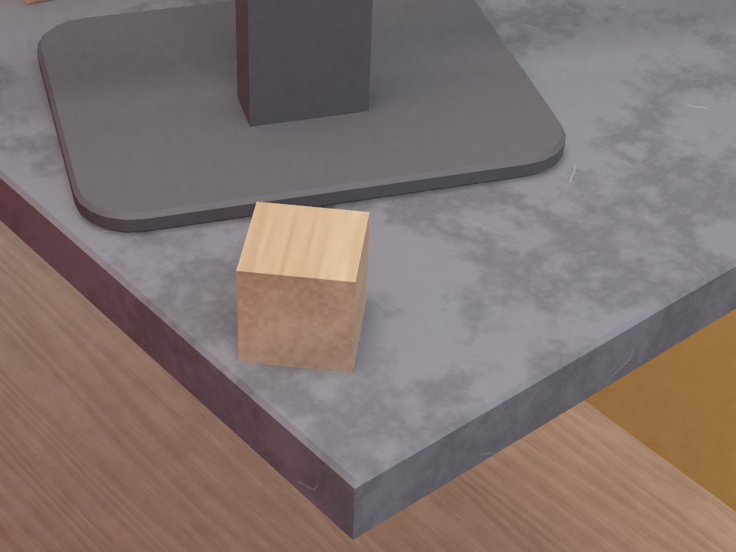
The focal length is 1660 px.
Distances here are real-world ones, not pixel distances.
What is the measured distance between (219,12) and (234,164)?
0.435 feet

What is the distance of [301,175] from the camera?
707 mm

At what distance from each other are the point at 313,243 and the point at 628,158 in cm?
19.3

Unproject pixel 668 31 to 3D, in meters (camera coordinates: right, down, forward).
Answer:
(0.152, -0.123, 0.833)

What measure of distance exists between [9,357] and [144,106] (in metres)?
1.168

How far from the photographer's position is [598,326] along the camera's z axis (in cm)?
64.9

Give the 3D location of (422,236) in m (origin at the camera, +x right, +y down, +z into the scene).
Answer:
(0.023, -0.016, 0.692)

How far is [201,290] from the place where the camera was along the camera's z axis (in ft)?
2.161

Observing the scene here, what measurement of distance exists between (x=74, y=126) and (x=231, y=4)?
129 mm

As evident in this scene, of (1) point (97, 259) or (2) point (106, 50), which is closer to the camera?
(1) point (97, 259)

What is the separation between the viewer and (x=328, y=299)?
1.976ft

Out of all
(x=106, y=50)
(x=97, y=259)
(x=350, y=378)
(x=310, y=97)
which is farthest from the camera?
(x=106, y=50)

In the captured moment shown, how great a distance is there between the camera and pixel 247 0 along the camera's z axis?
697mm

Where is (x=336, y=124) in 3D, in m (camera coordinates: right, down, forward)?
(-0.014, -0.068, 0.739)

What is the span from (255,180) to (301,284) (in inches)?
4.51

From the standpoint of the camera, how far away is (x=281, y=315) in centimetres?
61.0

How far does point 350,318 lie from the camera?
60.7 centimetres

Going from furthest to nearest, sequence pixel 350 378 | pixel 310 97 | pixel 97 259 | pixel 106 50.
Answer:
pixel 106 50, pixel 310 97, pixel 97 259, pixel 350 378

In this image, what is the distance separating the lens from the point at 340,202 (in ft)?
2.318

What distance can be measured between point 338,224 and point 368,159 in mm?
100

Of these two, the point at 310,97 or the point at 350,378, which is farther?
the point at 310,97

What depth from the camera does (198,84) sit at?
76.2 cm

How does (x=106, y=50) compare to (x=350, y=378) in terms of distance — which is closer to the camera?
(x=350, y=378)
